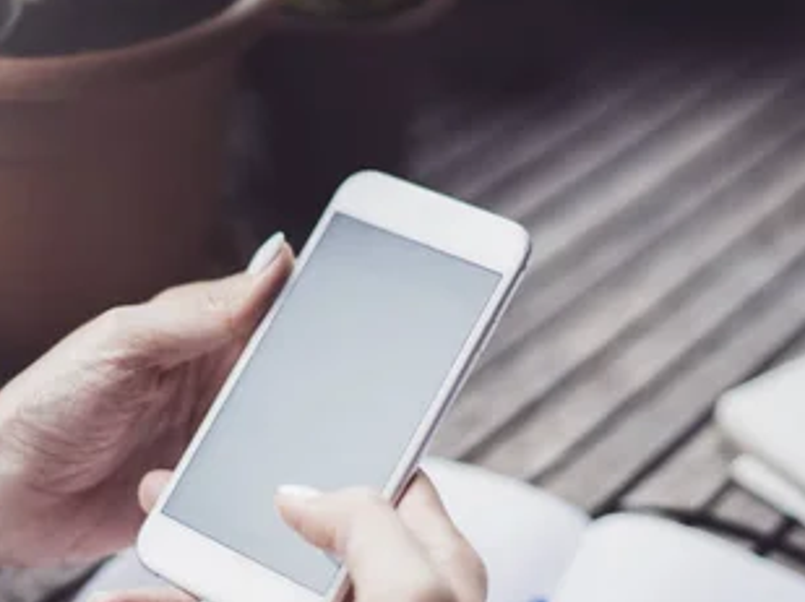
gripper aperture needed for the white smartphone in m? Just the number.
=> 0.060
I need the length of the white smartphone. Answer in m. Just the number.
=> 0.138
